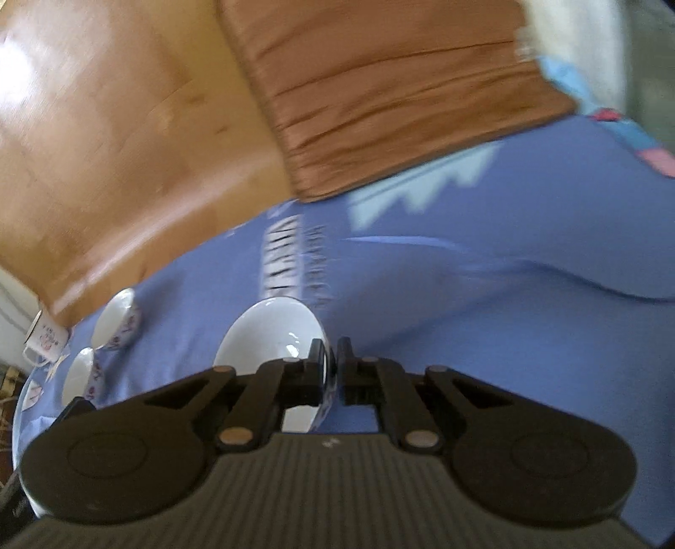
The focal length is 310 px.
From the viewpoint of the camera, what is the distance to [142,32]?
24.5cm

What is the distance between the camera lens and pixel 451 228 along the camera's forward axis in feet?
0.735

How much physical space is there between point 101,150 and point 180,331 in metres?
0.304

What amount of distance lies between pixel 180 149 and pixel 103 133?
128 mm

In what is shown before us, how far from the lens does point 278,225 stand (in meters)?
0.342

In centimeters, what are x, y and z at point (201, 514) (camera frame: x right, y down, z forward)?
(-1.9, 3.7, 3.4)

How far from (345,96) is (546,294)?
1.005 feet

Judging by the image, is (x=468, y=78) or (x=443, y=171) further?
(x=468, y=78)

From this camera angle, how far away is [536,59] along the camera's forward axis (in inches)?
11.43

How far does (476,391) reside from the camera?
0.069 metres

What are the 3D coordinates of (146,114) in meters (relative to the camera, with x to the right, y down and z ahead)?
(-0.243, -0.206, 0.330)

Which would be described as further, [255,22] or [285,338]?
[255,22]

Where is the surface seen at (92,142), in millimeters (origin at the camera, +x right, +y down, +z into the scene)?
(-347, -186, 335)

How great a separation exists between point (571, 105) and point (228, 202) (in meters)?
0.473

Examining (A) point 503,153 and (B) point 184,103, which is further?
(B) point 184,103

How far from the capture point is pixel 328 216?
309 mm

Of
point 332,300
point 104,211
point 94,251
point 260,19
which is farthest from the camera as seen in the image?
point 94,251

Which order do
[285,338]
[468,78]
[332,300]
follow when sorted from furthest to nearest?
[468,78] → [332,300] → [285,338]

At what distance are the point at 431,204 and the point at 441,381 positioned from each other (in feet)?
0.668

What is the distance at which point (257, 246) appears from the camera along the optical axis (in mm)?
332

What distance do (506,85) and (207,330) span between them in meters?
0.456

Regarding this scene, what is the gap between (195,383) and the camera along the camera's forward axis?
74 millimetres

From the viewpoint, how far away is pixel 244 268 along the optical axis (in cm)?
31.7
